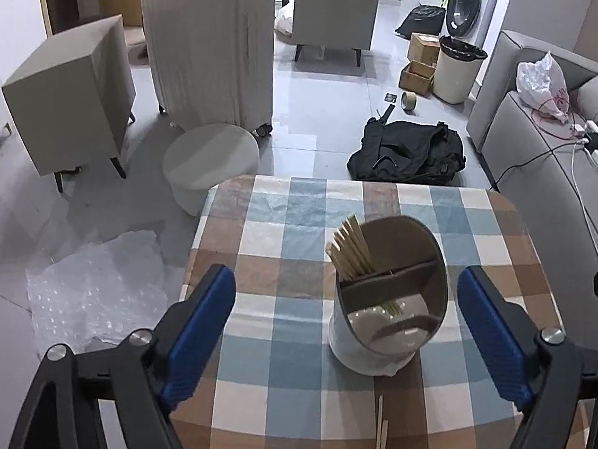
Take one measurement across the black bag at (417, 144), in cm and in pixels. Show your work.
True span ≈ 35.9 cm
Edge pixels: (362, 141), (463, 147)
Span in the image = √((463 - 362)² + (147 - 141)²) = 101 px
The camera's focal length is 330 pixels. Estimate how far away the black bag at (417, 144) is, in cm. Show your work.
Depth = focal length × true span / span in the image = 330 × 35.9 / 101 = 117.3 cm
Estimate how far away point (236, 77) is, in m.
0.905
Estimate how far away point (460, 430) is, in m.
0.302
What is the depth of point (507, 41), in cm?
98.3
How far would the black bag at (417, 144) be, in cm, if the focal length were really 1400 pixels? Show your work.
Depth = focal length × true span / span in the image = 1400 × 35.9 / 101 = 497.6 cm
